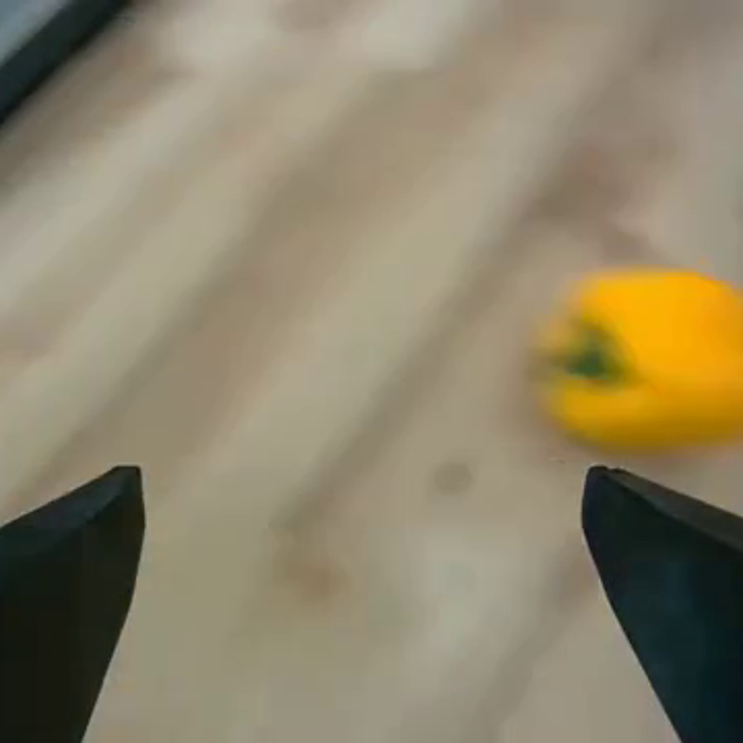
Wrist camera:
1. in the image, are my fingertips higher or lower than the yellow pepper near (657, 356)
lower
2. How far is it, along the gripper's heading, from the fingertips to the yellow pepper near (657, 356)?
138 mm
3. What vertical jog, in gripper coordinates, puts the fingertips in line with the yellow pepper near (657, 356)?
down: 21 mm
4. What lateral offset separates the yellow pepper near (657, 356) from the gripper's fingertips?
right: 119 mm
